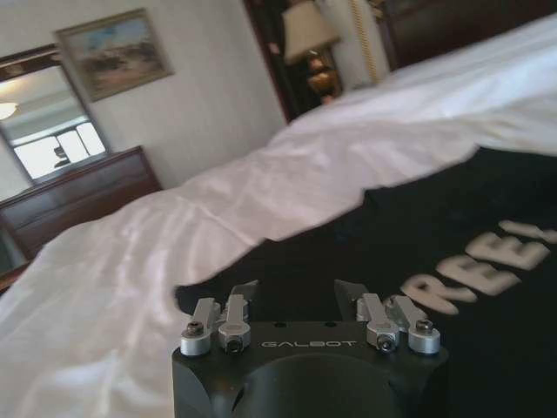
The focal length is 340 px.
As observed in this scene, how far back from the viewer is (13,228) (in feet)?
8.29

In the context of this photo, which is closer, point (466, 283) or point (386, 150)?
point (466, 283)

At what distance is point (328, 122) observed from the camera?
1351mm

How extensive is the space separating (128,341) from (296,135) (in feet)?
4.21

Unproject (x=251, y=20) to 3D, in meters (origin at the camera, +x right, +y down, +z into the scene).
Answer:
(-0.296, -1.964, 3.474)

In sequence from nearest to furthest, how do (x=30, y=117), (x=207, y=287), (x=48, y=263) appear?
(x=207, y=287), (x=48, y=263), (x=30, y=117)

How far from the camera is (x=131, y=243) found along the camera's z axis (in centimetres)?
79.4

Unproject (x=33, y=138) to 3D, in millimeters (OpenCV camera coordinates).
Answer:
(-2085, -631, 2879)

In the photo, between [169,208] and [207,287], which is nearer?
[207,287]

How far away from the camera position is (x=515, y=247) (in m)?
0.29

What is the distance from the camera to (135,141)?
10.651ft

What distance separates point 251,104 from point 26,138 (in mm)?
2073

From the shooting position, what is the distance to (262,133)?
149.02 inches

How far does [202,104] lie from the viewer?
11.400ft

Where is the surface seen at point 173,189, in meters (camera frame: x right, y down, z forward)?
(-0.426, -0.097, 1.374)

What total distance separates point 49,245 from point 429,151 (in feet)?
4.04

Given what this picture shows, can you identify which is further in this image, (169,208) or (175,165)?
(175,165)

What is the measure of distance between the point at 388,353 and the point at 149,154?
3.50 metres

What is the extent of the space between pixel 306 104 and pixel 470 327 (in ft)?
12.24

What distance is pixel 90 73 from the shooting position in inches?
118.76

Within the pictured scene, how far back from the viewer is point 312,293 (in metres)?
0.33

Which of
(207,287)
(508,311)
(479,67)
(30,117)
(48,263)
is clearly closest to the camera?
(508,311)

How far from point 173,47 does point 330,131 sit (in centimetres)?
282.9
